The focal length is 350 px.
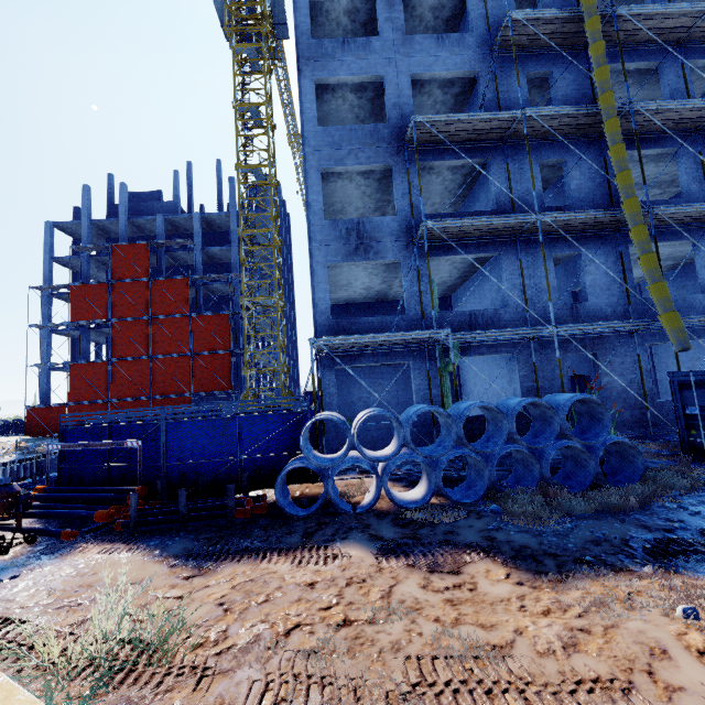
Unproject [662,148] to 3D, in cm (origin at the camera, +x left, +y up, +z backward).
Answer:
(-1283, 846, -1459)

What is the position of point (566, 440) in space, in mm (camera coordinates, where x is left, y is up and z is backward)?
(-5157, -2108, -8484)

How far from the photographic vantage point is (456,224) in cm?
1213

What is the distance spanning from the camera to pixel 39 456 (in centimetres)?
2542

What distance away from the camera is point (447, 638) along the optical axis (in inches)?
156

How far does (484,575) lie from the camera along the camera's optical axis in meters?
5.29

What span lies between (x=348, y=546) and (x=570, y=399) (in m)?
6.27

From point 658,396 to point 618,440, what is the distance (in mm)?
17784

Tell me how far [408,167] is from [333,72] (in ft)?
17.5

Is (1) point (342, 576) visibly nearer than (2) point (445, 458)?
Yes

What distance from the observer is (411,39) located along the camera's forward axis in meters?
14.9

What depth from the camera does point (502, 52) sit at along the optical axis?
14688 mm

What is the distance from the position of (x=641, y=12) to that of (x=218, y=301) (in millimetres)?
39848

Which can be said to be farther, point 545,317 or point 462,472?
point 545,317

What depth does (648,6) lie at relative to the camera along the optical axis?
1337 centimetres

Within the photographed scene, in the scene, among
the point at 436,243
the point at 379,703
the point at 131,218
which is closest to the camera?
the point at 379,703

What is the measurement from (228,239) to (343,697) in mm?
45648

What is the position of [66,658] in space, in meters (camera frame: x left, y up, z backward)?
(3.35, -3.58, -4.12)

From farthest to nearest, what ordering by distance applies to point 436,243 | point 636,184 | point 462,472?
point 636,184 → point 436,243 → point 462,472

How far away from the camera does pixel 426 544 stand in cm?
619

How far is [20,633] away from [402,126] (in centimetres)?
1741

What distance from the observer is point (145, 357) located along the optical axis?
3494cm
